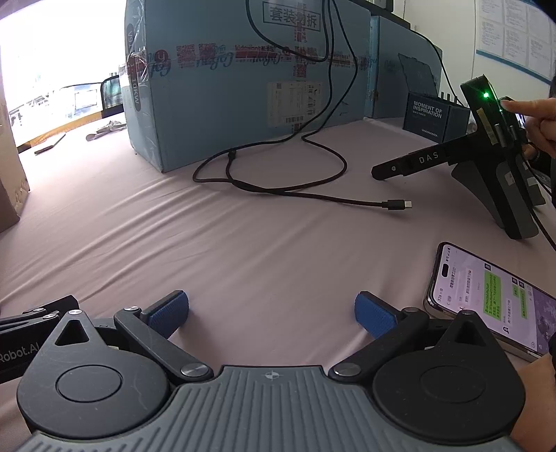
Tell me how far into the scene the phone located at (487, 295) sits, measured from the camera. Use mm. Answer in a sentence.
It's roughly 135 mm from the lens.
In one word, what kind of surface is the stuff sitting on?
Table
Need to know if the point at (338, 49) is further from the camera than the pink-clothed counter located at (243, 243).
yes
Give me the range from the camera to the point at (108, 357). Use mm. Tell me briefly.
54 mm.
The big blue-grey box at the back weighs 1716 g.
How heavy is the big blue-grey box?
1716 g
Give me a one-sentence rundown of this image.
A close-up view across a pale surface with black gripper-like parts in front, a loose black cable, a phone-like device on the right and big blue-grey boxes behind.
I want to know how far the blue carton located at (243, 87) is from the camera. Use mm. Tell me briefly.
Around 319 mm.
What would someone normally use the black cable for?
It's for carrying power or data between devices.
